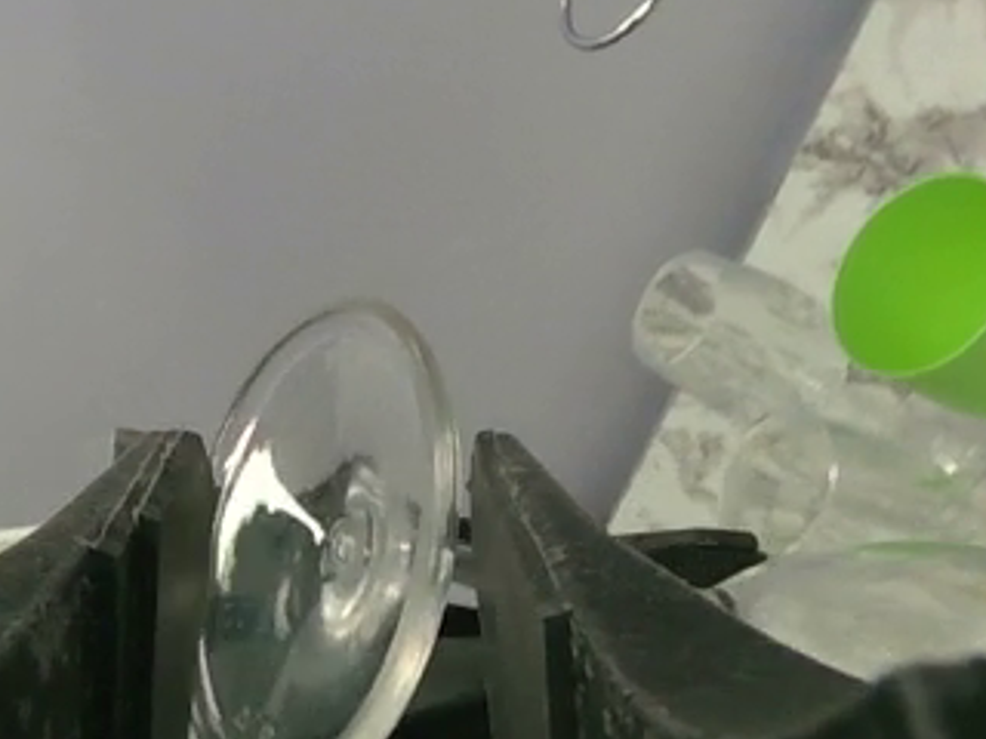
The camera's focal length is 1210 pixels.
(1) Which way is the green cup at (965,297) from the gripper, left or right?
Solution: right
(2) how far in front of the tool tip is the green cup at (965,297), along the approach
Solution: about 0.225 m
